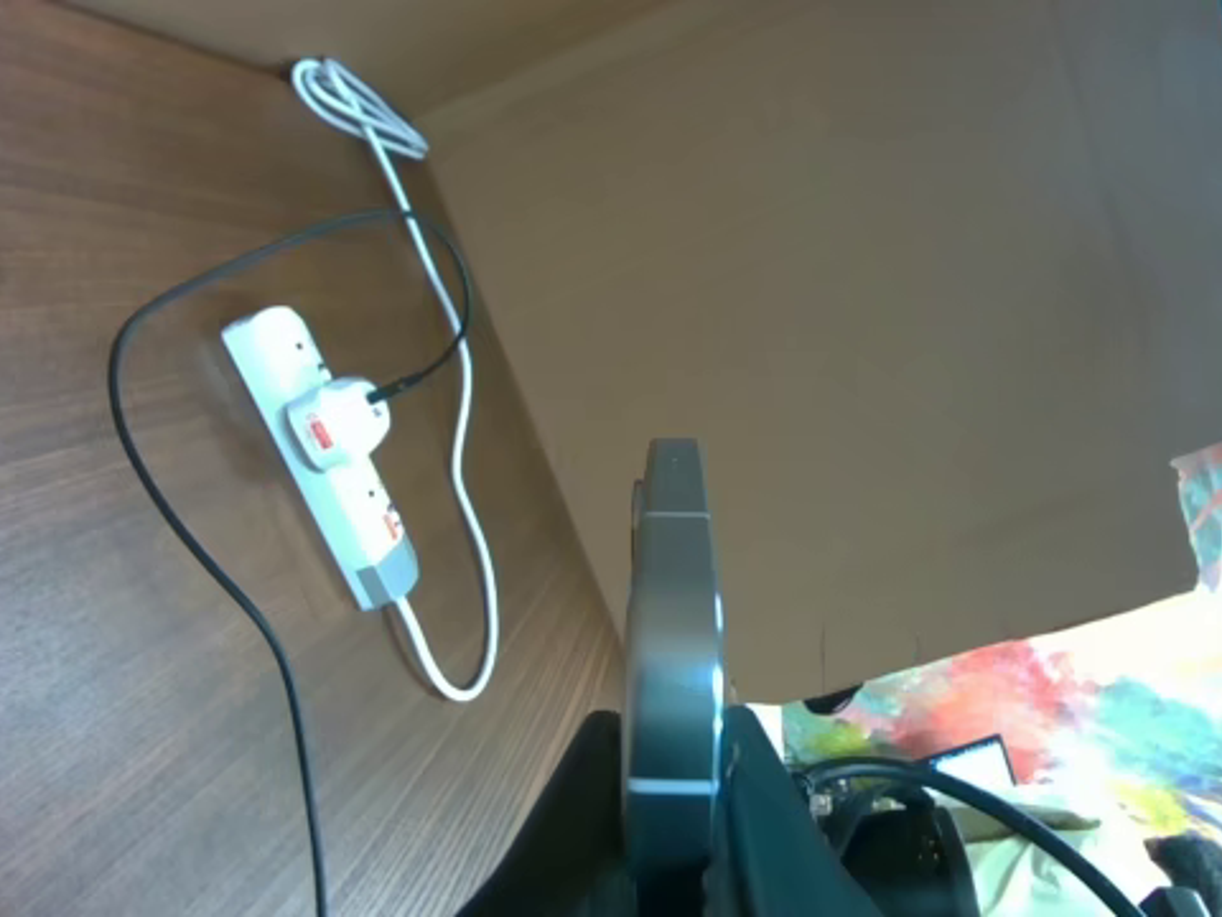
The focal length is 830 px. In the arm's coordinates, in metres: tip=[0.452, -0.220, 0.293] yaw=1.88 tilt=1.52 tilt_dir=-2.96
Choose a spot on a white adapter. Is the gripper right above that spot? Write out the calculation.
White adapter: at (324, 421)
Going straight down, the gripper lands: left of the image
Gap right in the image ≈ 0.081 m
Gap up in the image ≈ 0.356 m
Image right, in the arm's axes = (cos(yaw), sin(yaw)) = (cos(1.88), sin(1.88)) = (-0.304, 0.953)
Image up, in the arm's axes = (-sin(yaw), cos(yaw)) = (-0.953, -0.304)
Move = gap right × image right + gap up × image up = 0.081 × (-0.304, 0.953) + 0.356 × (-0.953, -0.304) = (-0.364, -0.031) m
Target = tip + move = (0.452, -0.220) + (-0.364, -0.031) = (0.088, -0.251) m
Length of the move = √((-0.364)² + (-0.031)²) = 0.365 m
Lined up (within 0.02 m)? 0.365 ≥ 0.02, so no
